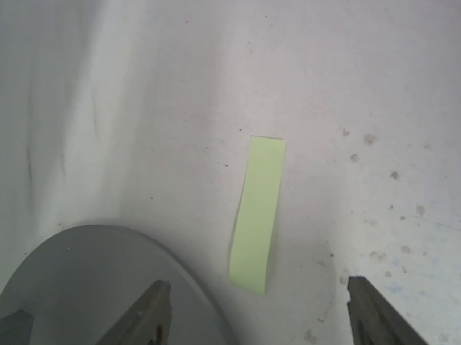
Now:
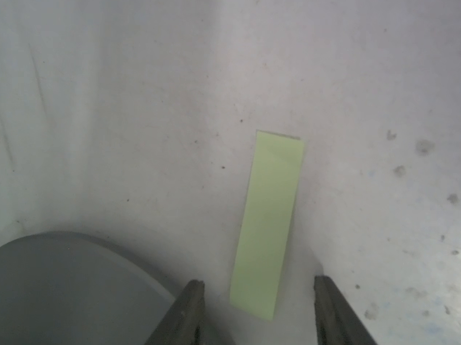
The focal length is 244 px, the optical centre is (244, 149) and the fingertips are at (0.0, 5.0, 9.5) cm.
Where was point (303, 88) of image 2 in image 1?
[283, 104]
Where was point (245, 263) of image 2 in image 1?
[241, 243]
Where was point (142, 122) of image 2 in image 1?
[168, 136]
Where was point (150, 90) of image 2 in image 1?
[175, 113]
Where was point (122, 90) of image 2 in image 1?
[155, 115]
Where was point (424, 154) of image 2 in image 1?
[370, 144]
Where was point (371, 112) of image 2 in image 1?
[330, 117]
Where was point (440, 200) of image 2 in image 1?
[386, 178]
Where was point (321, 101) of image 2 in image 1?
[296, 112]
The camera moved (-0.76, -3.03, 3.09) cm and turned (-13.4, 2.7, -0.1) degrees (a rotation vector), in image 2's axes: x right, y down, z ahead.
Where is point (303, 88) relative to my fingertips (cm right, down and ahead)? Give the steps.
In image 1: (283, 104)
Lens distortion: small
With the camera's turn undone = (283, 104) rotated by (13.4, -2.7, 0.1) degrees = (274, 42)
Parallax in y = 42 - 88 = -46 px
Pixels from centre = 42 - 149 = -107 px
Depth = (focal length * move down - pixels from centre * move ahead) / parallax = (244 * (-3.03) - (-107) * 3.09) / (-46) = (-739.32 - (-330.63)) / (-46) = -408.69 / (-46) = 8.9 cm
Right of the camera = (x - centre x) * depth / focal length = (303 - 244) * 8.9 / 244 = 2.2 cm
Down from the camera = (y - centre y) * depth / focal length = (88 - 149) * 8.9 / 244 = -2.2 cm
Offset = (right, down, depth) - fingertips = (2.2, -2.2, 8.9) - (0.0, 5.0, 9.5) = (2.2, -7.2, -0.6) cm
Between the fingers? no
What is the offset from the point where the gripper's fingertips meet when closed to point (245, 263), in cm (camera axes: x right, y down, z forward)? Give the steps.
In image 1: (241, 243)
Lens distortion: small
With the camera's turn undone = (241, 243) rotated by (13.4, -2.7, 0.1) degrees = (230, 182)
Parallax in y = 182 - 263 = -81 px
Pixels from centre = 182 - 149 = 33 px
Depth = (focal length * move down - pixels from centre * move ahead) / parallax = (244 * (-3.03) - 33 * 3.09) / (-81) = (-739.32 - 101.97) / (-81) = -841.29 / (-81) = 10.4 cm
Right of the camera ~ 0.0 cm
Down from the camera ~ 4.6 cm
Offset = (right, down, depth) - fingertips = (0.0, 4.6, 10.4) - (0.0, 5.0, 9.5) = (0.0, -0.4, 0.9) cm
Between the fingers? maybe
